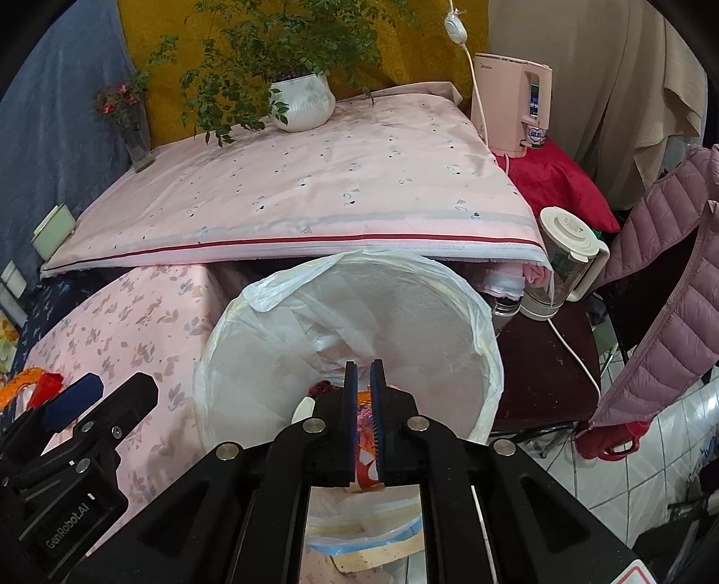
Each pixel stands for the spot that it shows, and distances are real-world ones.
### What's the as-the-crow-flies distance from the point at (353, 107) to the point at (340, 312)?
About 65.3 cm

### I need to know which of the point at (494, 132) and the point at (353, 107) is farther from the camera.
The point at (353, 107)

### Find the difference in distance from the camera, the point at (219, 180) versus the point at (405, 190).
About 11.4 cm

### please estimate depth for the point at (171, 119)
About 74.7 cm

